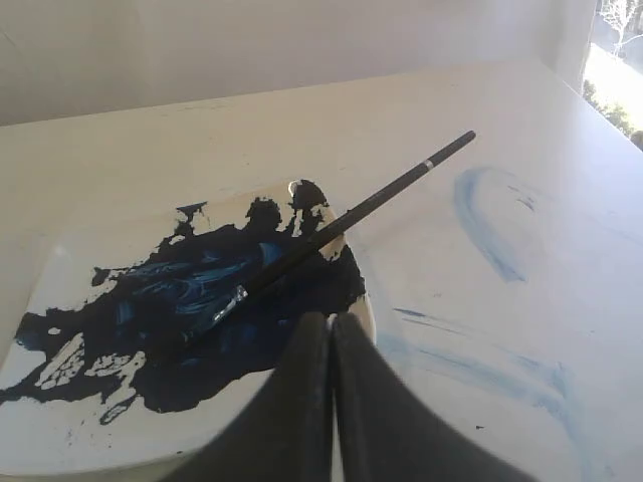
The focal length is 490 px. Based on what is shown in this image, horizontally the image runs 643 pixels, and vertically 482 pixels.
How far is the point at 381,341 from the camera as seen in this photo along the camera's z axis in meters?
0.317

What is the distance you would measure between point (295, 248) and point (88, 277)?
0.170 metres

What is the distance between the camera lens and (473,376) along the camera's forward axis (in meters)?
0.289

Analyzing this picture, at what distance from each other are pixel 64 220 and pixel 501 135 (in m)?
0.451

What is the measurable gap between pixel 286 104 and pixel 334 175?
0.214 m

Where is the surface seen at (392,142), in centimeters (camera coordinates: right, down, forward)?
(7.8, -8.4, 53.9)

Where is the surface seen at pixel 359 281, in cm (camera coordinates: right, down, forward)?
(2.6, 4.3, 33.9)

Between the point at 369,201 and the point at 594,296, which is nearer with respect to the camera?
the point at 594,296

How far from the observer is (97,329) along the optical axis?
0.351m

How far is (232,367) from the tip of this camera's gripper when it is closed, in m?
0.210

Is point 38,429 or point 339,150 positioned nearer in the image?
point 38,429

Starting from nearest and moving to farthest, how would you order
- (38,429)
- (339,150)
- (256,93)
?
(38,429) < (339,150) < (256,93)

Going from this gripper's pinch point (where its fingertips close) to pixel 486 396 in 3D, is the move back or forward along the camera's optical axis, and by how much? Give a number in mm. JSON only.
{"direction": "forward", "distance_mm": 158}

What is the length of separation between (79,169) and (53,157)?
6.4 centimetres

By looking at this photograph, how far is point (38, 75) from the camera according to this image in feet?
2.569

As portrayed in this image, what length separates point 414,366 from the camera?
299 mm

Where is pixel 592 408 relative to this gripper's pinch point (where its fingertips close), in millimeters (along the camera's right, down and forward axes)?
(145, 69, 145)

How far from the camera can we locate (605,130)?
50.7 centimetres

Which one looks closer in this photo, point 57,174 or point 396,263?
point 396,263

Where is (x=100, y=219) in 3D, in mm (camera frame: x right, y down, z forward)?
(-212, 0, 481)

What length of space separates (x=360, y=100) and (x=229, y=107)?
181 millimetres

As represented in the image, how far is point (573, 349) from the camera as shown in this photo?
0.296 m

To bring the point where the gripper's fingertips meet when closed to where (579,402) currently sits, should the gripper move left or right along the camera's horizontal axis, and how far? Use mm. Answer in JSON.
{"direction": "right", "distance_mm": 140}

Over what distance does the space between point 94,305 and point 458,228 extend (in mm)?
287

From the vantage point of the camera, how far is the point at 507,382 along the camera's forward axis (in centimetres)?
28.3

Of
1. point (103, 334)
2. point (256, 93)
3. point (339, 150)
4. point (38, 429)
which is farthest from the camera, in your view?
point (256, 93)

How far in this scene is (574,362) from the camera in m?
0.289
